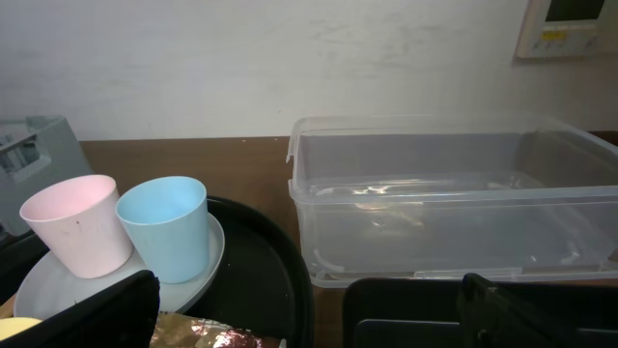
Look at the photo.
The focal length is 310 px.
(1) How far does the hand have to reach forward to get level with the pink cup @ 73,236?
1. 6.0 in
2. 23.3 in
3. 11.8 in
Solution: 1
(2) Camera view: the gold foil wrapper @ 183,332 left or right of the gripper?
1. right
2. left
Solution: 2
(3) How far in the gripper's pointing direction does the round black tray @ 256,299 lie beyond the fingertips?
1. 5.8 in
2. 2.2 in
3. 3.6 in
Solution: 1
(4) The gripper needs to line up with the round black tray @ 256,299; what side-to-side move does that take?
1. 1.9 in to the right
2. 1.9 in to the left
Solution: 2
(5) Which direction, left or right, aligns the end effector with the pink cup @ 73,236?
1. right
2. left
Solution: 2
(6) In the wrist cam, what up/down offset separates the end effector's pointing axis from the gold foil wrapper @ 183,332?
1. 5.5 in up
2. 5.5 in down
Solution: 2
(7) how far is the gold foil wrapper @ 183,332 in front of gripper along the direction its pointing
1. 6.3 in
2. 3.7 in
Solution: 2
